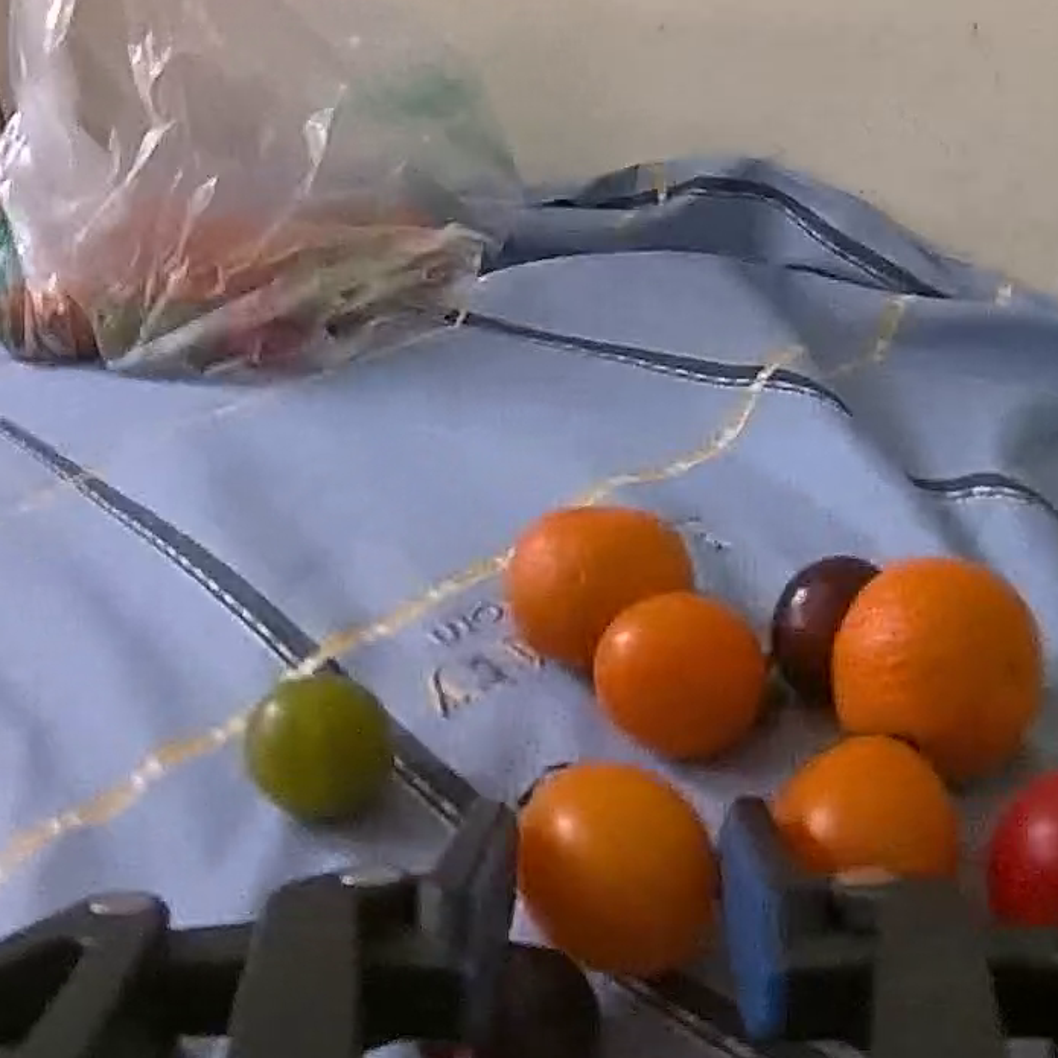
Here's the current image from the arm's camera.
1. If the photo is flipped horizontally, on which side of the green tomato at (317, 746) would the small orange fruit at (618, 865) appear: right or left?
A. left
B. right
A. left
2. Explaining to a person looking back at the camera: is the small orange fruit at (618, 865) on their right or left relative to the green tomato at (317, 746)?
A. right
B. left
B. left
